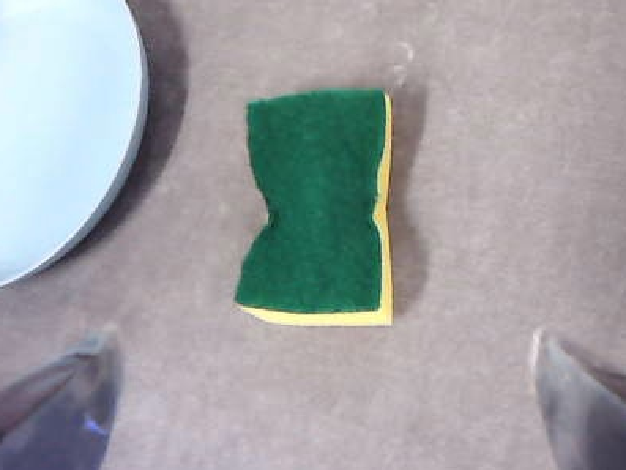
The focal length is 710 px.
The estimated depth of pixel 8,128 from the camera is 42 centimeters.
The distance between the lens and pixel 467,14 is 34 centimeters.
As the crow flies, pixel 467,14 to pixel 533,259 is 12 centimeters.
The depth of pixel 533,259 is 30 centimeters.
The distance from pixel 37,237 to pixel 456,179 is 23 centimeters.
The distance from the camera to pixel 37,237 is 40 centimeters.
